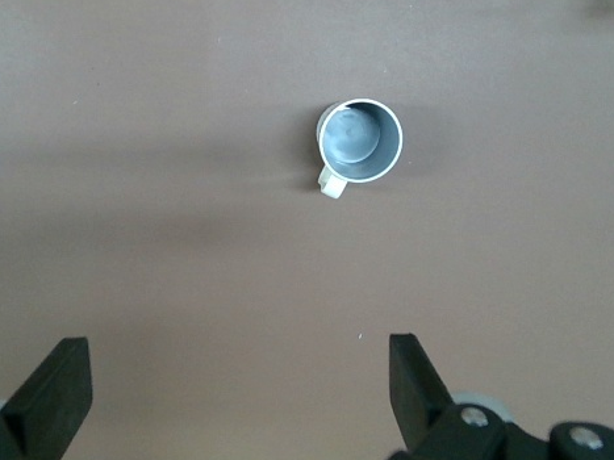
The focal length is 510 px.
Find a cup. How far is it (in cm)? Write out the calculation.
Location: (358, 130)
Edge pixels: (358, 99), (361, 181)
Size in the image = √((361 − 358)² + (181 − 99)²) = 82 px
Real size ≈ 9.4 cm
Distance = focal length × real size ÷ size in the image = 510 × 9.4 ÷ 82 = 58.5 cm
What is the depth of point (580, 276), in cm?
61.7
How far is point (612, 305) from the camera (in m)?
0.621
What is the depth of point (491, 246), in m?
0.616
